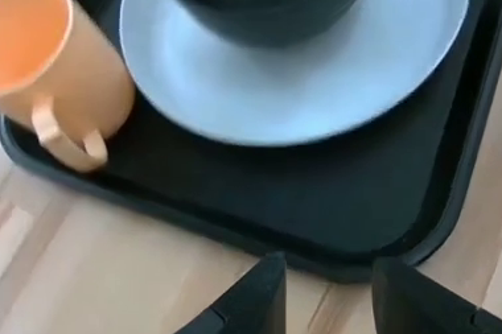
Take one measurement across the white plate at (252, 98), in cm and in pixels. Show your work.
Real span ≈ 23.2 cm
Edge pixels: (123, 50), (447, 50)
Span in the image = 447 - 123 = 324 px
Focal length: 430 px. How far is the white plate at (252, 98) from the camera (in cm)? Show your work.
Depth = focal length × real span / span in the image = 430 × 23.2 / 324 = 30.8 cm
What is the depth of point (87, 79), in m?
0.259
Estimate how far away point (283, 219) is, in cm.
28.5
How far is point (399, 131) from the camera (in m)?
0.290
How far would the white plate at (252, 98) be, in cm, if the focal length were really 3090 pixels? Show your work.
Depth = focal length × real span / span in the image = 3090 × 23.2 / 324 = 221.3 cm
